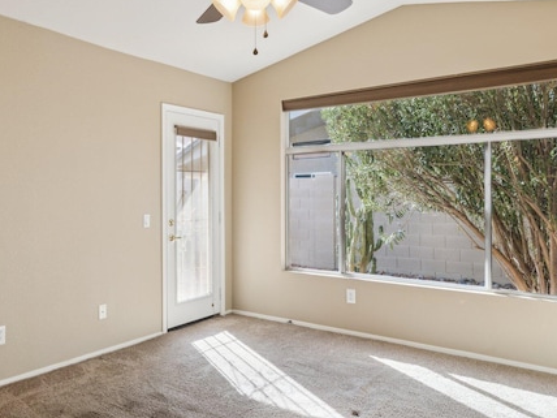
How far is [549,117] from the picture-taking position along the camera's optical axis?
370 cm

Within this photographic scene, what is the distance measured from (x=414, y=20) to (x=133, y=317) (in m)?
3.48

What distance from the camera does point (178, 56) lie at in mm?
4157

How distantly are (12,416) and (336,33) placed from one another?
3.90 metres

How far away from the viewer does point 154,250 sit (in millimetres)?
4201

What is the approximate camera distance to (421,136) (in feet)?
13.7

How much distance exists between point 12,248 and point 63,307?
623 millimetres

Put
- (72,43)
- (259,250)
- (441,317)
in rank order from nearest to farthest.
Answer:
1. (72,43)
2. (441,317)
3. (259,250)

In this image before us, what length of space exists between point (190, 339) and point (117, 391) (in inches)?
45.4

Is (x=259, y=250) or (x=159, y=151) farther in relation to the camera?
(x=259, y=250)

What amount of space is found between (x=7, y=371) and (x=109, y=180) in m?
1.58

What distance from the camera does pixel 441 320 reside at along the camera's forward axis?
13.3 feet

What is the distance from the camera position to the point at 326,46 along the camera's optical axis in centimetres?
447

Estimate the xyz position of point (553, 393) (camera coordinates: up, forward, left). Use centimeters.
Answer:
(-119, 332, -176)

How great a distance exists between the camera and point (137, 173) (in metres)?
4.03

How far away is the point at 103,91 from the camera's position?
3701 mm

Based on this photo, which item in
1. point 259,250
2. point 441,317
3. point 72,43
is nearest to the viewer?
point 72,43

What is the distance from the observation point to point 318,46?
14.8 feet

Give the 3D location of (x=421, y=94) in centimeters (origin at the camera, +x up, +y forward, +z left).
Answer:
(98, 411, -120)

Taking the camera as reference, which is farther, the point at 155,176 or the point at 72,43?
the point at 155,176

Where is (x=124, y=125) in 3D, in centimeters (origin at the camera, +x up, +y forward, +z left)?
(71, 389, 133)

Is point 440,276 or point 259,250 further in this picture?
point 259,250

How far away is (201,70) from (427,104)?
213 centimetres
